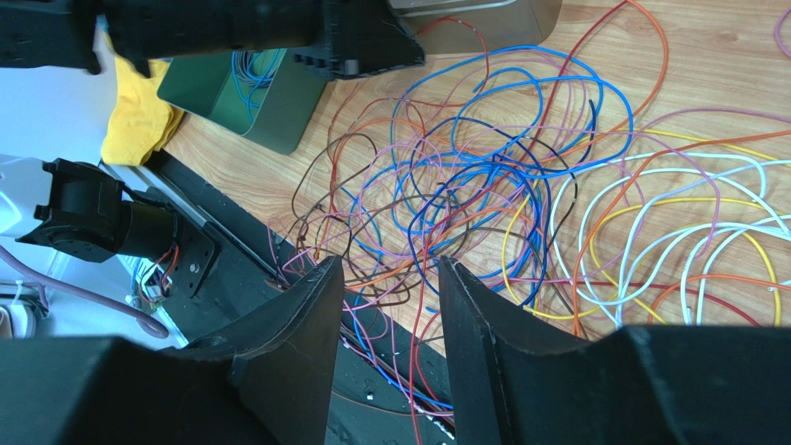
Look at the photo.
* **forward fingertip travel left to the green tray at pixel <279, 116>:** 0.242 meters
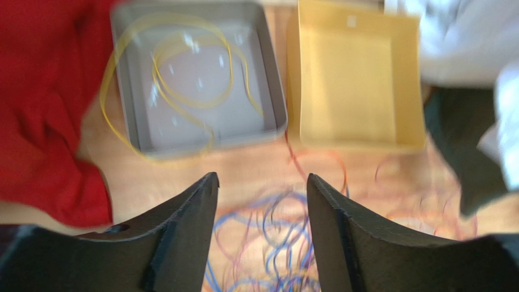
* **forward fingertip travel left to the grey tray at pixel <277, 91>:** 0.198 meters
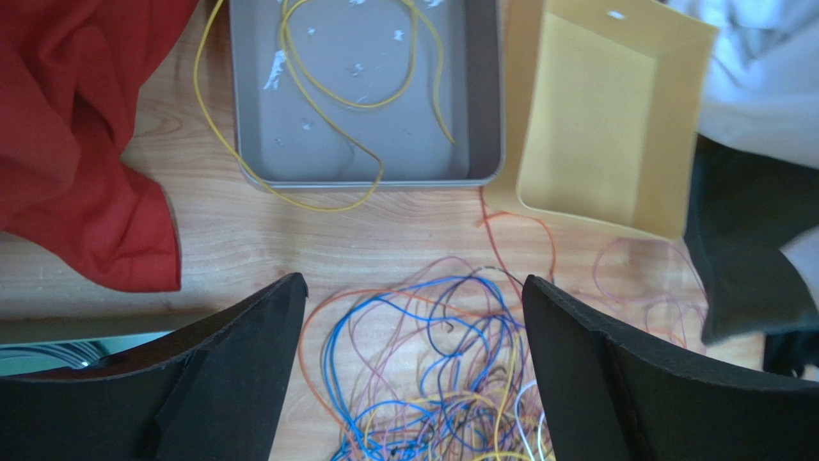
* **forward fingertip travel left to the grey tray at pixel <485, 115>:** 0.201 meters
